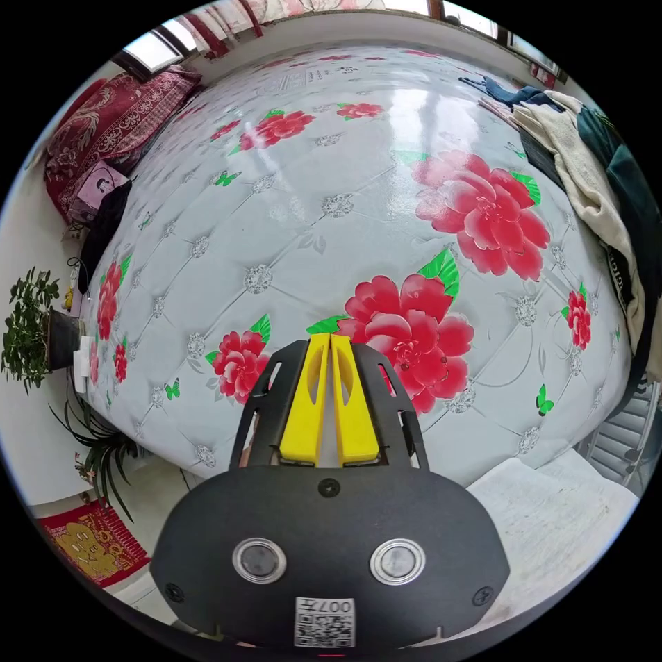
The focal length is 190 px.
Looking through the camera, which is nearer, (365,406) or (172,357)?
(365,406)

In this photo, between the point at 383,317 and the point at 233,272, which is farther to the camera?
the point at 233,272

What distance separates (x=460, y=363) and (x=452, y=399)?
3.3 cm

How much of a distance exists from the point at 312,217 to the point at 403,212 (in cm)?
9.7

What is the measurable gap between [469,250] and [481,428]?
178 millimetres

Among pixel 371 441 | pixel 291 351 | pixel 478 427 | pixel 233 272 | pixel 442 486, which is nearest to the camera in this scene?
pixel 442 486

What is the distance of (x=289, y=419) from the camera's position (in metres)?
0.07

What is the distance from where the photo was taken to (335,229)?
0.612ft

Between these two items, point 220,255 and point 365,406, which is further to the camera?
point 220,255

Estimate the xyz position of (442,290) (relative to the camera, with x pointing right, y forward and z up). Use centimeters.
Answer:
(10.4, 16.2, 3.9)

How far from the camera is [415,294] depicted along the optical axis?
0.17 m

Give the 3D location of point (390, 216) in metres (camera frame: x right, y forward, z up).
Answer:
(0.061, 0.178, 0.119)

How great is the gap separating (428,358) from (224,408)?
21.6 cm

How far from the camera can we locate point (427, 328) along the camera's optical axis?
0.16 meters

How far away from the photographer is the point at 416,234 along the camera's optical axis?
17.1 centimetres

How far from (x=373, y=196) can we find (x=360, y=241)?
0.06 m

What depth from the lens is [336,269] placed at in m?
0.18

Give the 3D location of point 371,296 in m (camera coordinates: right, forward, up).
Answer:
(0.037, 0.174, 0.032)

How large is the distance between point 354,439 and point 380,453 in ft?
0.04

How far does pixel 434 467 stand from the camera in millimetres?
144

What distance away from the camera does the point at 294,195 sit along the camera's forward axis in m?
0.20

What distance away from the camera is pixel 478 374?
14.8 cm

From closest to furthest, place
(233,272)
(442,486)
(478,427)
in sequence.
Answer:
1. (442,486)
2. (478,427)
3. (233,272)
